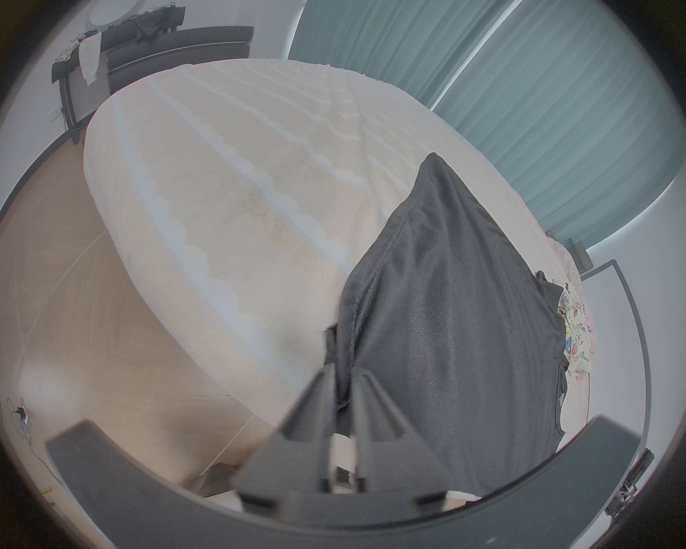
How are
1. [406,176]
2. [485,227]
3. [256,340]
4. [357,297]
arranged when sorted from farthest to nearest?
[485,227]
[406,176]
[357,297]
[256,340]

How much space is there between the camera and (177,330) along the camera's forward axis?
0.274 feet

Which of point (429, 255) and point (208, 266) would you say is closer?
point (208, 266)

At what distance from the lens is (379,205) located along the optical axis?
0.588 ft

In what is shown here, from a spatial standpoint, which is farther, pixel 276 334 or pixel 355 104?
pixel 355 104

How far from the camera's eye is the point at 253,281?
105mm

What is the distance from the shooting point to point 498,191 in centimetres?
51.6

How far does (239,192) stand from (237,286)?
75mm

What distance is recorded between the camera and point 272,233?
0.398 ft

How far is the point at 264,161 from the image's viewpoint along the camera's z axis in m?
0.147

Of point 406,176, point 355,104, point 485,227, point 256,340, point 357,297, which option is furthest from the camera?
point 355,104

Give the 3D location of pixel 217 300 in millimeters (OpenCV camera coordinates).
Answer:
(-72, 15, 95)

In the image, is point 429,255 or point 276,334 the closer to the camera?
point 276,334

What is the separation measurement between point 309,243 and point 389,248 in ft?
0.250

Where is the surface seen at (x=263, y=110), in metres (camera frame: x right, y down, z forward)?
(-0.105, -0.221, 0.187)

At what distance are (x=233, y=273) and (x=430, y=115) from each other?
1.076 meters

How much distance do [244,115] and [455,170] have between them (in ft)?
1.404

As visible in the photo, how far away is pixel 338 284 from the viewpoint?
0.125 meters

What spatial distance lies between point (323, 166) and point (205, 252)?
0.137 metres

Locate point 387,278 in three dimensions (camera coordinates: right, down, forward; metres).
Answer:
(0.038, 0.003, 0.152)

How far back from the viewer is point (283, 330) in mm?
100

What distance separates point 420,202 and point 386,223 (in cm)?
8.8

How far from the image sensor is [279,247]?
11.9 centimetres
